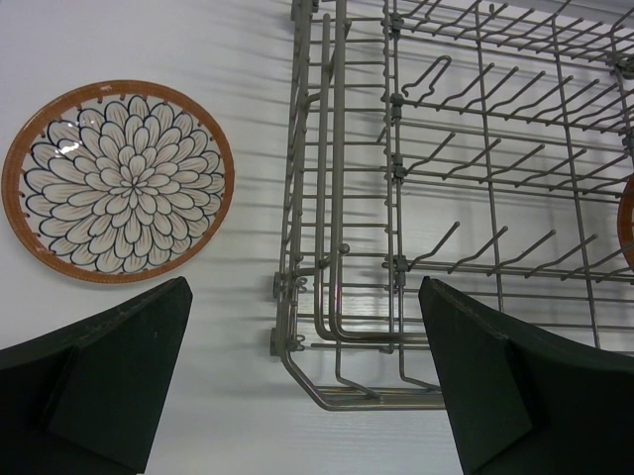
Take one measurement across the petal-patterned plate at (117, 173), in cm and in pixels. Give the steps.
Real size ~ 20.4 cm
Edge pixels: (117, 81), (117, 282)
Apparent size = 282 - 81 = 201 px
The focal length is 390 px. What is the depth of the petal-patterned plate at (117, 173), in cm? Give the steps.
Distance from the camera = focal length * real size / apparent size = 390 * 20.4 / 201 = 39.6 cm
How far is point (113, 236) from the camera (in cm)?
37.4
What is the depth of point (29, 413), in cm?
6.6
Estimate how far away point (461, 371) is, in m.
0.107
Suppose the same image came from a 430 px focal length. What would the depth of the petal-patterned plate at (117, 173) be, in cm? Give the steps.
Distance from the camera = focal length * real size / apparent size = 430 * 20.4 / 201 = 43.6 cm
